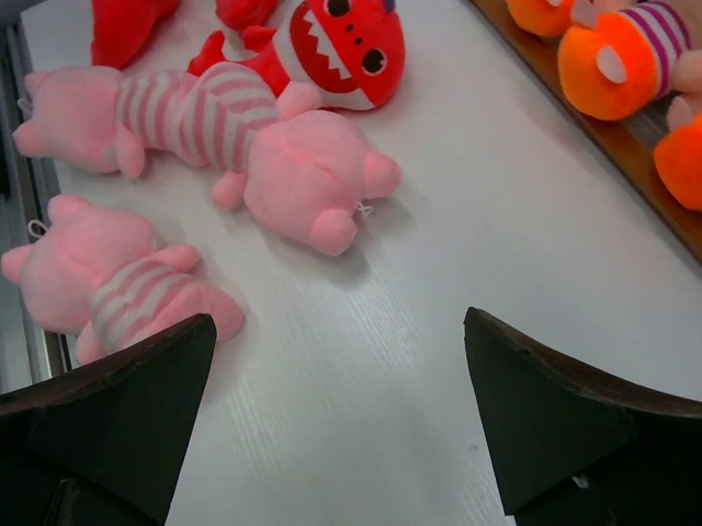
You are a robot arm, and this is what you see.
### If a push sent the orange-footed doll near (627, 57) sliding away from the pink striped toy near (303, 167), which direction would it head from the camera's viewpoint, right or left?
right

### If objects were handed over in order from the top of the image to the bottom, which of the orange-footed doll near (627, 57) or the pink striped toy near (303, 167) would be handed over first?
the orange-footed doll

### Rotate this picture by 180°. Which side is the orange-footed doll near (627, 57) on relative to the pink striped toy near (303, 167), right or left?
left

